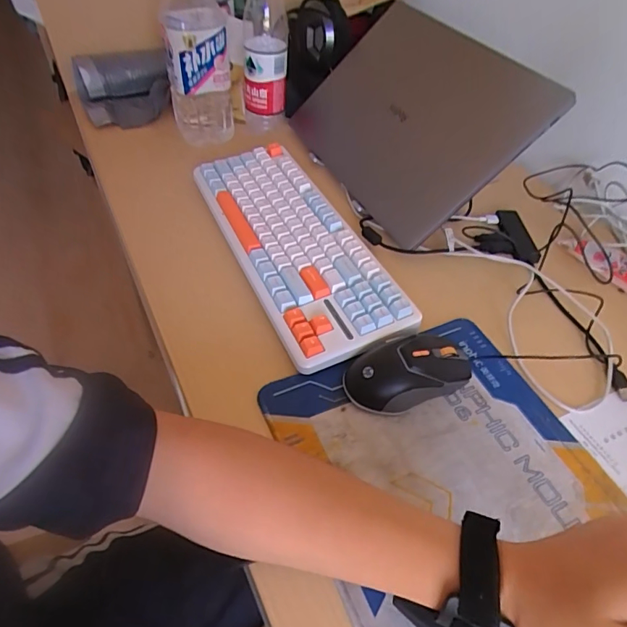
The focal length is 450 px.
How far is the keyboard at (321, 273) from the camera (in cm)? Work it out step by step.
Edge pixels: (251, 149), (362, 352)
True size ≈ 27.3 cm
Size in the image = √((362 − 251)² + (352 − 149)²) = 231 px
Depth = focal length × true size ÷ size in the image = 450 × 27.3 ÷ 231 = 53.2 cm
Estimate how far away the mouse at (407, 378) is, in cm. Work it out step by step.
Edge pixels: (346, 396), (463, 351)
True size ≈ 11.5 cm
Size in the image = √((463 − 346)² + (396 − 351)²) = 125 px
Depth = focal length × true size ÷ size in the image = 450 × 11.5 ÷ 125 = 41.4 cm
